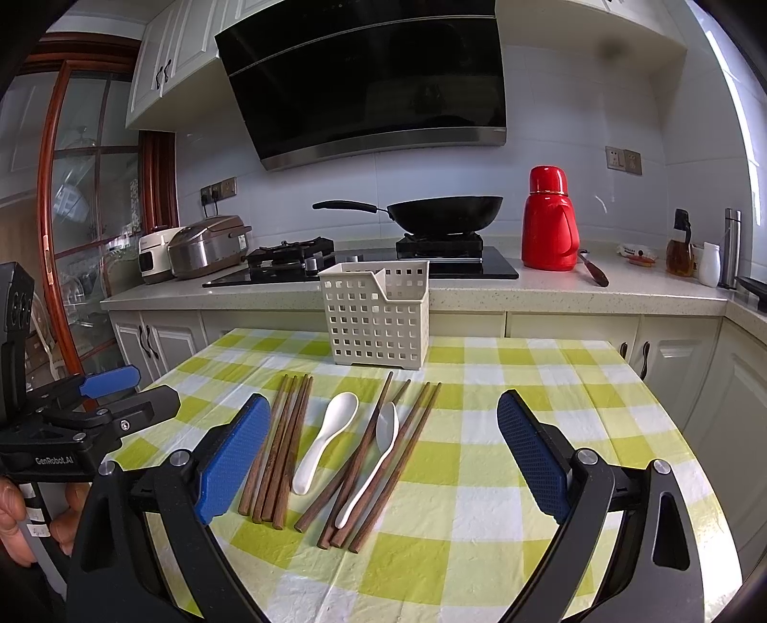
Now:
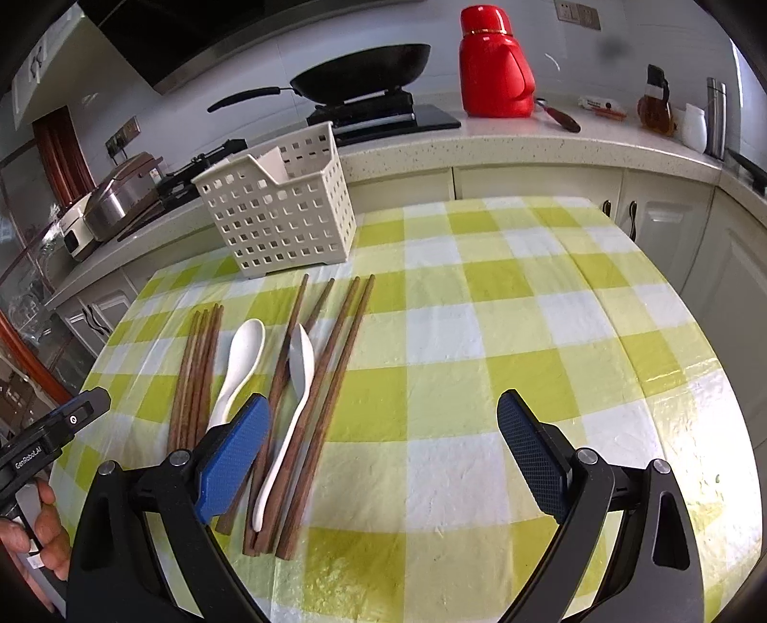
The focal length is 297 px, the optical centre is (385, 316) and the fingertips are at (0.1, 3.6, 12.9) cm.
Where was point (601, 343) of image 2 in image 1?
[596, 442]
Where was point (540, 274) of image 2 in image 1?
[559, 397]
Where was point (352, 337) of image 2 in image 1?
[423, 420]
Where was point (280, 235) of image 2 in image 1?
[375, 338]
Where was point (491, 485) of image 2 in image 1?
[512, 517]
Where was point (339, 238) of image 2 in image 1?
[419, 351]
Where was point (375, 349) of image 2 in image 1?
[440, 430]
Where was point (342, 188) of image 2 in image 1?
[426, 314]
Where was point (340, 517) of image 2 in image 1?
[404, 527]
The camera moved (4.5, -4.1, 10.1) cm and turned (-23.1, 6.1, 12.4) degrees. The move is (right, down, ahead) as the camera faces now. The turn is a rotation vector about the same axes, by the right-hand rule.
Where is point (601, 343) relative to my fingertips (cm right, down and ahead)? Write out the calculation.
Same point in image 1: (596, 442)
Lens distortion: too large to triangulate
Estimated depth: about 18.4 cm
Right of the camera: about 16.7 cm
Down from the camera: about 2.1 cm
Offset = (right, down, depth) - fingertips = (16.7, 2.1, 18.4) - (0.1, 3.6, 12.9) = (16.6, -1.5, 5.5) cm
Between the fingers? no
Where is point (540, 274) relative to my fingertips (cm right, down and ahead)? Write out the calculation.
Same point in image 1: (559, 397)
Lens distortion: too large to triangulate
Estimated depth: about 25.1 cm
Right of the camera: about 14.6 cm
Down from the camera: about -4.0 cm
Offset = (right, down, depth) - fingertips = (14.6, -4.0, 25.1) - (0.1, 3.6, 12.9) = (14.5, -7.6, 12.2) cm
Between the fingers? no
